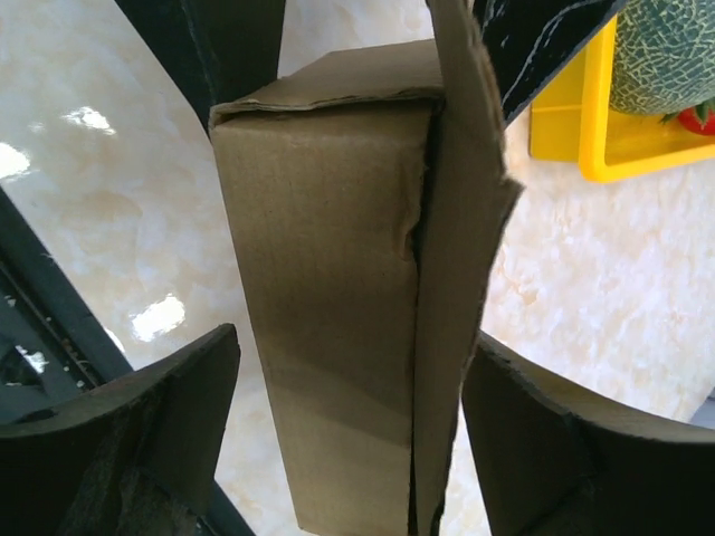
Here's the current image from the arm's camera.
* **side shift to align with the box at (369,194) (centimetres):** right by 0.6
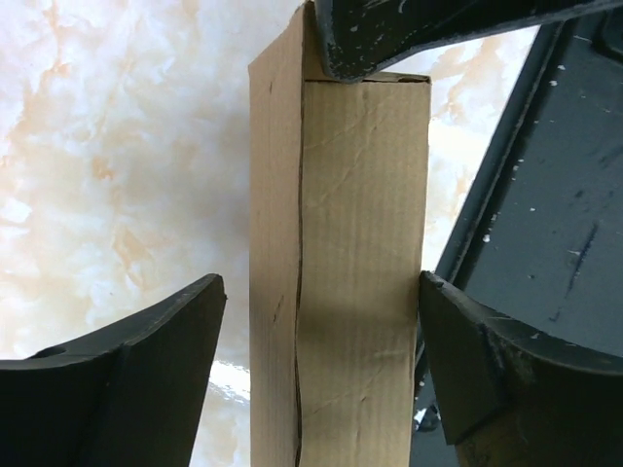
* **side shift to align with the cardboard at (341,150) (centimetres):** right by 0.7
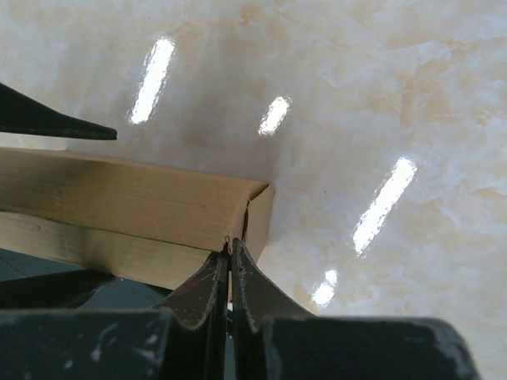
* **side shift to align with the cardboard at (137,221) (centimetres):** left by 3.9
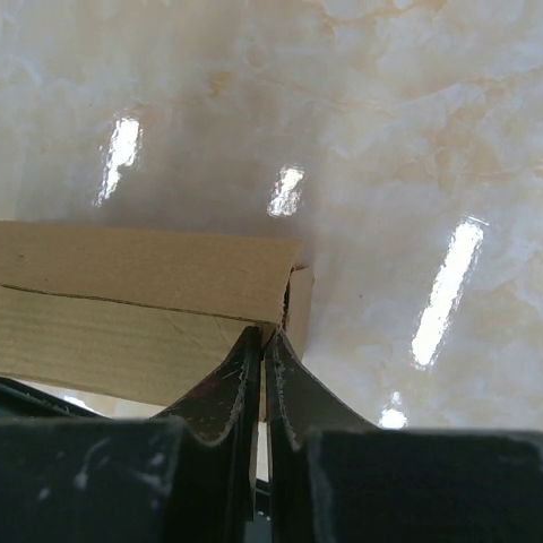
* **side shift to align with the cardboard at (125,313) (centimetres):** left by 5.0
